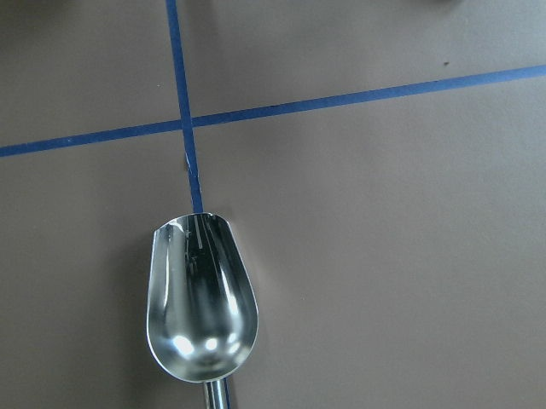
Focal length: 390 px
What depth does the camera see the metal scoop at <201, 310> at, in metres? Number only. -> 0.35
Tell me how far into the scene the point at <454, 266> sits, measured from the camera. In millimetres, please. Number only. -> 375
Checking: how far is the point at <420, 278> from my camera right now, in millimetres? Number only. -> 376
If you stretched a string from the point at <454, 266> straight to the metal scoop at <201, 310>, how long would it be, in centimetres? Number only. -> 24
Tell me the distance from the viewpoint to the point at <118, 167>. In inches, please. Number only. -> 15
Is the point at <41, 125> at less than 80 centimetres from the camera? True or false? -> true
